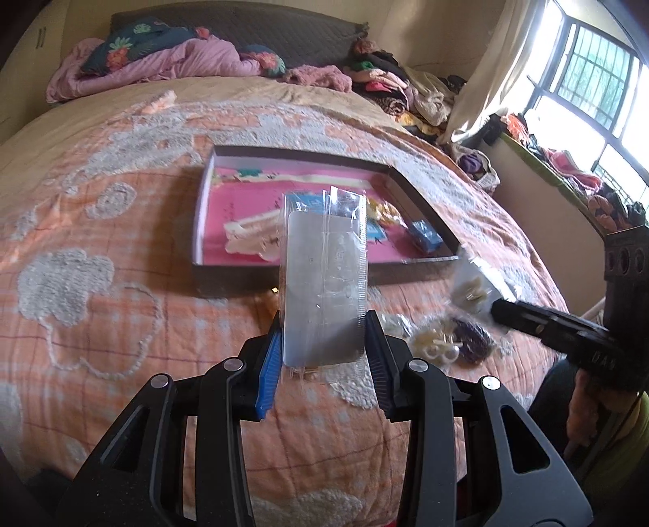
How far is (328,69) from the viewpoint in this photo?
1.254 metres

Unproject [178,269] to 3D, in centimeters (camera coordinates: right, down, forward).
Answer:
(-12.9, 1.0, 19.6)

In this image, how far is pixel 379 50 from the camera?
1.463 meters

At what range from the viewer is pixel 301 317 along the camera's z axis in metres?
0.101

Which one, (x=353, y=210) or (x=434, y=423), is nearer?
(x=434, y=423)

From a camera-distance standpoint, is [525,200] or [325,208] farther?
[525,200]

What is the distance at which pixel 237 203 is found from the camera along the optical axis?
277mm

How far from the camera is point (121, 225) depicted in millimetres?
208

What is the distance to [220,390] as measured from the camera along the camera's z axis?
0.063m

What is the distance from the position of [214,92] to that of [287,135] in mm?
538

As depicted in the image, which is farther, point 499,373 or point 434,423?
point 499,373

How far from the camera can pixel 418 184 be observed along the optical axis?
48.6cm

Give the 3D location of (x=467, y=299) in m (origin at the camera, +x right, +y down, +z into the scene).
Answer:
(0.094, 0.027, 0.142)

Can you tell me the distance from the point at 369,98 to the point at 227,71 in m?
0.942

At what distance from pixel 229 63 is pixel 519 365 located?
1616 mm

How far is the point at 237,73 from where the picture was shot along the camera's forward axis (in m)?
1.040

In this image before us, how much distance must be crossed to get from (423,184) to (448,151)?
1.283 metres

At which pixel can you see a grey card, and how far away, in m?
[325, 280], 0.105 m
